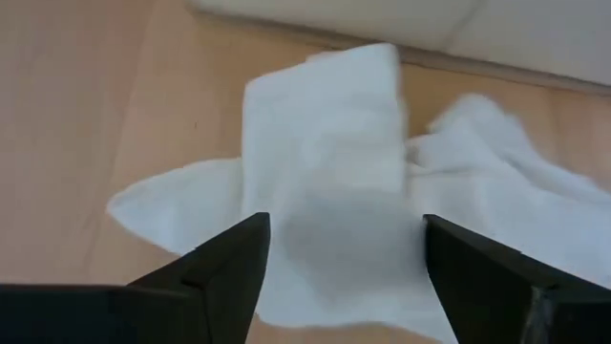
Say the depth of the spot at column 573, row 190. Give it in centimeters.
That's 15.8 centimeters.

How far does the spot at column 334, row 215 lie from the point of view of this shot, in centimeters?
Its depth is about 11.6 centimeters.

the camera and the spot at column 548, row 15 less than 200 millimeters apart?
Yep

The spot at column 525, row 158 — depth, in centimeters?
Looks like 16.0 centimeters.

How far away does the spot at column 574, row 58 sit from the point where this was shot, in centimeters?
That's 16.3 centimeters.

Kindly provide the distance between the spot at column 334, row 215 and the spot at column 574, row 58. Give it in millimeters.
Around 160 millimeters.

